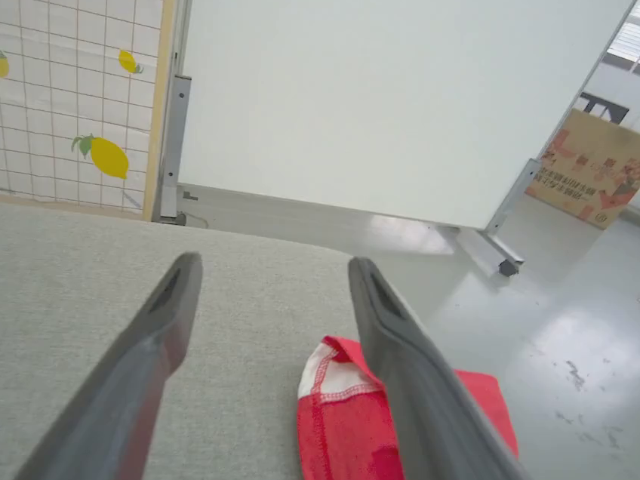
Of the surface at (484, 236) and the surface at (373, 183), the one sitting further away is the surface at (484, 236).
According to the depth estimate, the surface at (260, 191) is 110.1 cm from the camera.
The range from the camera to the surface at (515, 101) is 115.5 cm.
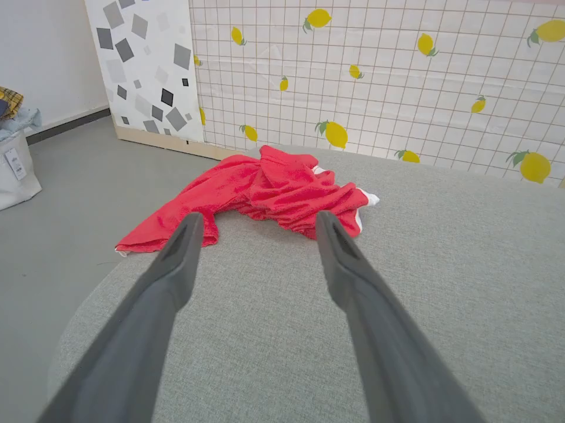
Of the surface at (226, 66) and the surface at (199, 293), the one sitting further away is the surface at (226, 66).
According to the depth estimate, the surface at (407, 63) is 87.2 cm from the camera.
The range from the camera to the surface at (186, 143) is 130.0 cm.
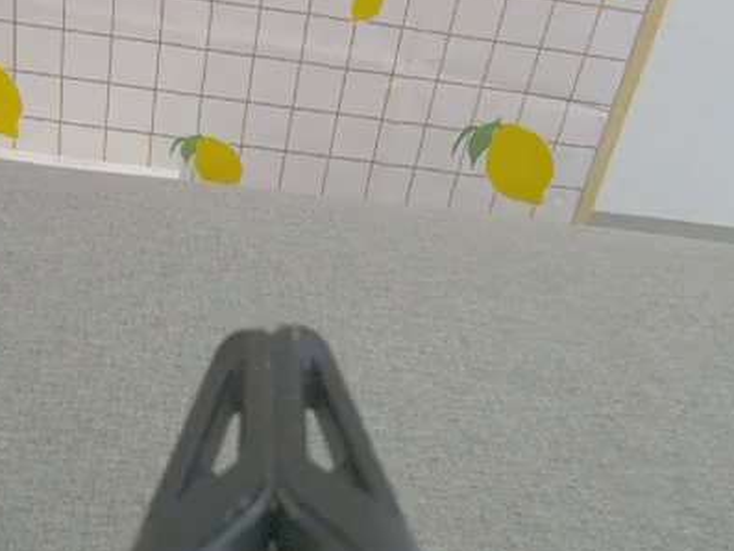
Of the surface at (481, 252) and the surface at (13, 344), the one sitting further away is the surface at (481, 252).
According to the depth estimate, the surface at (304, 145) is 100.6 cm from the camera.
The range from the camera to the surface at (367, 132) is 100.9 cm.
